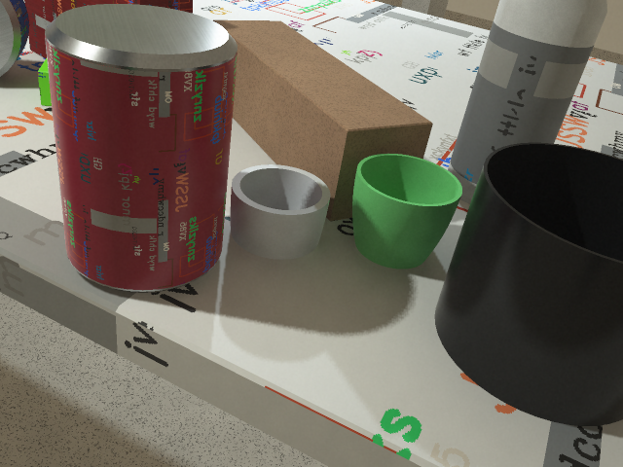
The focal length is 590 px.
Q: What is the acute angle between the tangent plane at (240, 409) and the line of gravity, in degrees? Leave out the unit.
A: 0
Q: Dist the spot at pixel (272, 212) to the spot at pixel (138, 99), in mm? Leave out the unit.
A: 94
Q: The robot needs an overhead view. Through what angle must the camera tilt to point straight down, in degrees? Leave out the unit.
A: 57
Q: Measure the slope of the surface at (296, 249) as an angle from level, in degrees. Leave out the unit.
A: 85
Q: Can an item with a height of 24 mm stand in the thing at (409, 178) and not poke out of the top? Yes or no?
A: Yes.
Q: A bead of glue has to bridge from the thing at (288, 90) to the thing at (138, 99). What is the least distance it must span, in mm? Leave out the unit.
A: 68
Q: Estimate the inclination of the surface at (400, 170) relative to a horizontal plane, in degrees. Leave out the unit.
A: 86
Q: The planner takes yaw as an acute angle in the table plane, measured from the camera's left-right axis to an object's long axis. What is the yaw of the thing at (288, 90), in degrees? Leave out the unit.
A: 61
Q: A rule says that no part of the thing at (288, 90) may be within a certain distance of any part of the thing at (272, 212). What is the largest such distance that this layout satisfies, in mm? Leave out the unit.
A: 10
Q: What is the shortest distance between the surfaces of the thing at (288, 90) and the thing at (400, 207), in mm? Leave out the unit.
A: 4
